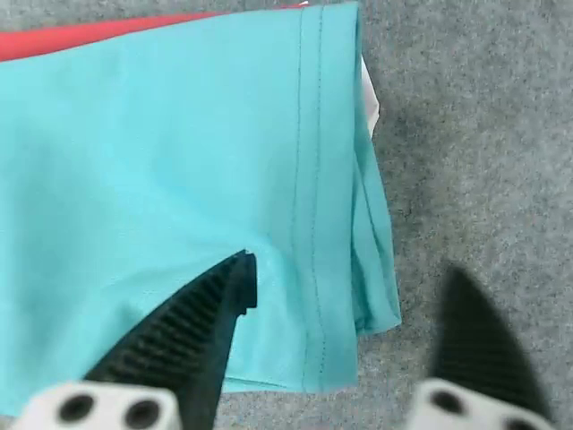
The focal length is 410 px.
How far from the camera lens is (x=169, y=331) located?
0.095 meters

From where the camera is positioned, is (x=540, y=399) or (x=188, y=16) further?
(x=188, y=16)

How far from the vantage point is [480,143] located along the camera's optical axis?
0.215 meters

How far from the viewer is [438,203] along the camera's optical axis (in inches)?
8.66

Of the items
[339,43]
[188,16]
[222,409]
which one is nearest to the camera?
[339,43]

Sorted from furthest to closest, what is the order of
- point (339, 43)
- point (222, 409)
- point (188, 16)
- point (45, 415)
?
1. point (222, 409)
2. point (188, 16)
3. point (339, 43)
4. point (45, 415)

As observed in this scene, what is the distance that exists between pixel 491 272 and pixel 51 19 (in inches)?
10.43

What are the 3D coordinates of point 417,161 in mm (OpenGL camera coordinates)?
(72, 26, -216)

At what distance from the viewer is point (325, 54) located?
135mm

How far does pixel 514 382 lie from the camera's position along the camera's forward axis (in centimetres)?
8.0

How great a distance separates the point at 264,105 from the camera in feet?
0.472

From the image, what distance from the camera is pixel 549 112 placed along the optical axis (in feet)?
0.699

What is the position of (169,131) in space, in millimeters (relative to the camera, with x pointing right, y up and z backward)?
(-43, 30, -158)

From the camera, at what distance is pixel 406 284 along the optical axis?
22.6cm

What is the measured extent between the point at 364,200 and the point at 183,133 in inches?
2.86

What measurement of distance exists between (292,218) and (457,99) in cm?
12.6

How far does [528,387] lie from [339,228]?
0.234 ft

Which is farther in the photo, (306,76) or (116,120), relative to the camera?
(116,120)

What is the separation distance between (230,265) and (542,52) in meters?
0.197

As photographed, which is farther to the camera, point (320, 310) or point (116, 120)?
point (116, 120)

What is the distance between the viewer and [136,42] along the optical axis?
0.519ft

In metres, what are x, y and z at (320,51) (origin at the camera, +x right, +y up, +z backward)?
(0.013, 0.053, -0.136)

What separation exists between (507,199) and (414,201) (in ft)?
0.162
